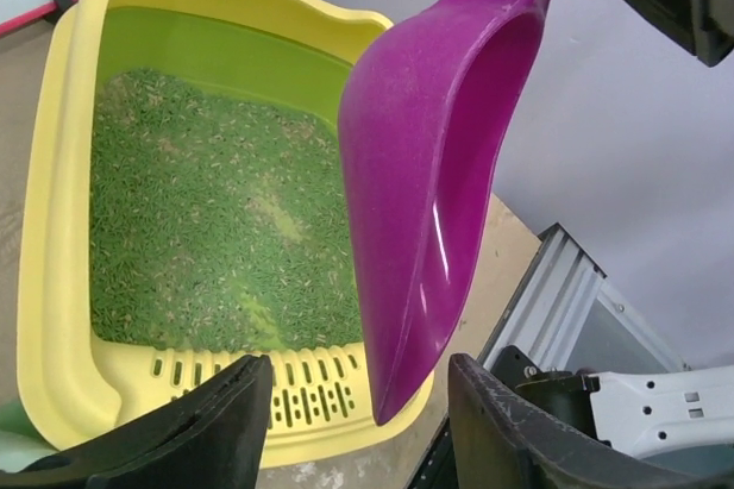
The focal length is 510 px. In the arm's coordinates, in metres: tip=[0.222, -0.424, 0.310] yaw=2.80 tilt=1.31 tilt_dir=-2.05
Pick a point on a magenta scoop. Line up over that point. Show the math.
Magenta scoop: at (438, 77)
Going straight down, the gripper lands at: (358, 366)
Offset right in the image ~ -0.011 m, ignoring height (the point only appears right of the landing spot because of the viewpoint)
Offset up in the image ~ 0.047 m
Image right, in the arm's axes = (cos(yaw), sin(yaw)) = (cos(2.80), sin(2.80)) = (-0.942, 0.335)
Image up, in the arm's axes = (-sin(yaw), cos(yaw)) = (-0.335, -0.942)
Move = offset right * image right + offset up * image up = -0.011 * (-0.942, 0.335) + 0.047 * (-0.335, -0.942) = (-0.005, -0.048) m
Target = tip + move = (0.222, -0.424) + (-0.005, -0.048) = (0.217, -0.472) m
Distance to move = sqrt((-0.005)**2 + (-0.048)**2) = 0.048 m
Lined up to begin with (within 0.02 m)? 0.048 >= 0.02, so no
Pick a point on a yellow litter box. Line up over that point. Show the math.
Yellow litter box: at (256, 43)
Going straight down, the gripper lands at: (358, 366)
Offset right in the image ~ -0.017 m
Offset up in the image ~ 0.343 m
Image right, in the arm's axes = (cos(yaw), sin(yaw)) = (cos(2.80), sin(2.80)) = (-0.942, 0.335)
Image up, in the arm's axes = (-sin(yaw), cos(yaw)) = (-0.335, -0.942)
Move = offset right * image right + offset up * image up = -0.017 * (-0.942, 0.335) + 0.343 * (-0.335, -0.942) = (-0.099, -0.329) m
Target = tip + move = (0.222, -0.424) + (-0.099, -0.329) = (0.123, -0.753) m
Distance to move = sqrt((-0.099)**2 + (-0.329)**2) = 0.344 m
Lined up to begin with (within 0.02 m)? 0.344 >= 0.02, so no
